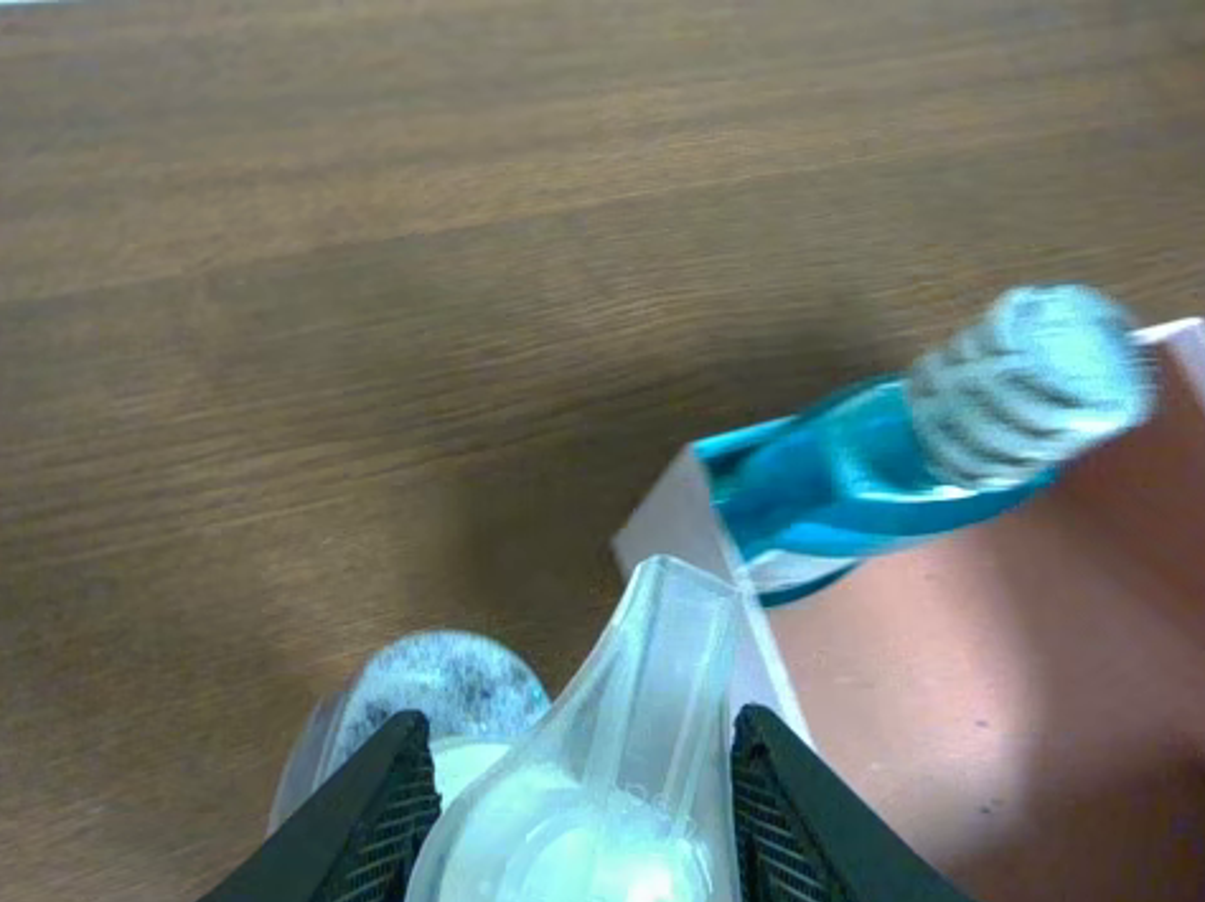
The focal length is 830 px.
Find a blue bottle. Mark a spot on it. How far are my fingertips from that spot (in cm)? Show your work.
Where the fingertips would meet: at (580, 751), depth ≈ 9.5 cm
Blue bottle: at (929, 445), depth ≈ 16.8 cm
Forward = object depth - fingertip depth = 16.8 - 9.5 = 7.3 cm
Right of the fingertips ≈ 7.0 cm
Down from the fingertips ≈ -3.6 cm
Distance = sqrt(forward^2 + right^2 + down^2) = sqrt(7.3^2 + 7.0^2 + (-3.6)^2) = 10.7 cm
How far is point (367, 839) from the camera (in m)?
0.068
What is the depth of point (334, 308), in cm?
32.0
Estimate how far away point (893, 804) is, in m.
0.286
